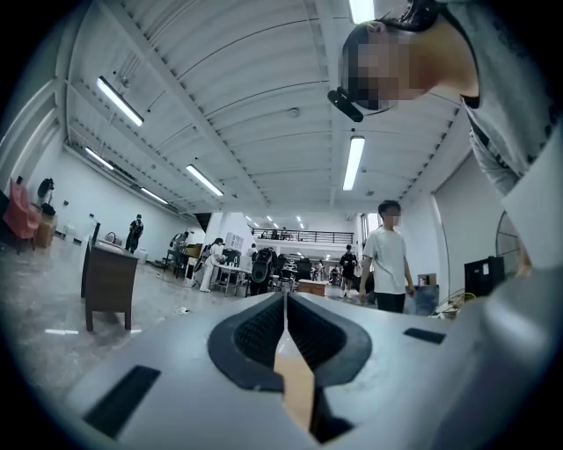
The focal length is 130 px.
**how far is the spot at <188, 141> from the spot at <246, 133> in real life**
4.2 ft.

**Which is nearest the camera out of the spot at <246, 133> and the spot at <327, 257>?**
The spot at <246, 133>.

**Give the depth of the spot at <188, 141> relative to the camera.**
6.5 ft.

**camera to the spot at <270, 170> distance pls**
8.7 ft.

**Does the spot at <233, 146> fall at a range of less than 10 ft from the camera? Yes or no?**
Yes.

